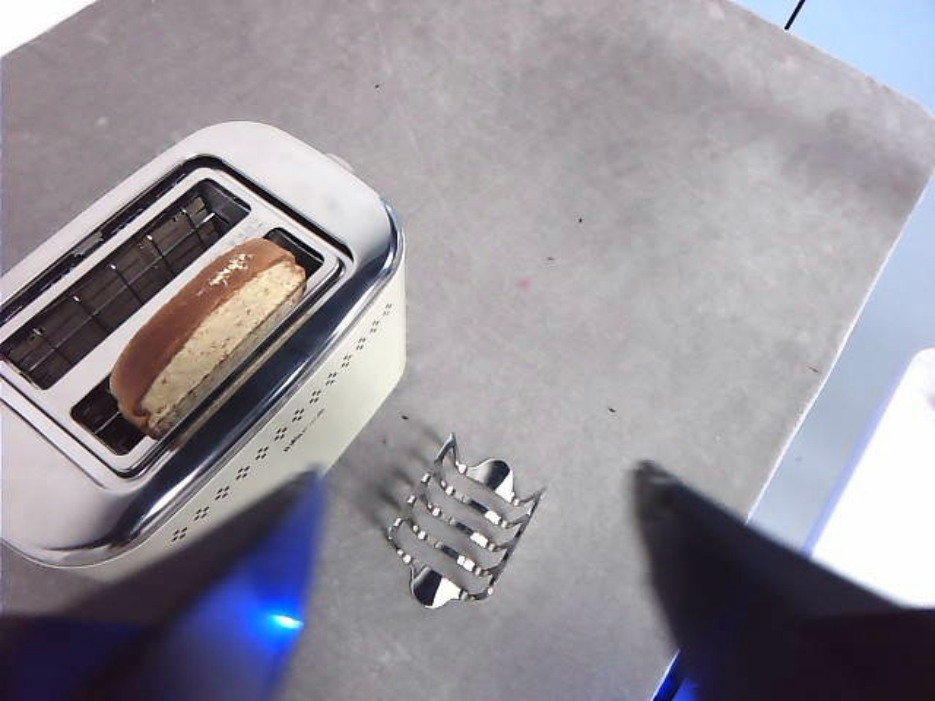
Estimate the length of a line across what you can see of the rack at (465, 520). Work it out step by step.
True size ≈ 11.5 cm
Edges: (418, 600), (494, 458)
Size in the image = √((494 − 418)² + (600 − 458)²) = 161 px
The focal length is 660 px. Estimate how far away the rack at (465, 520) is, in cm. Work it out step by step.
Distance = focal length × true size ÷ size in the image = 660 × 11.5 ÷ 161 = 47.1 cm
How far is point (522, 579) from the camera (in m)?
0.473
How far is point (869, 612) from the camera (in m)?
0.071
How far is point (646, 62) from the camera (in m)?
0.713
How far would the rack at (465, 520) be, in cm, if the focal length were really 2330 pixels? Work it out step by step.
Distance = focal length × true size ÷ size in the image = 2330 × 11.5 ÷ 161 = 166.4 cm
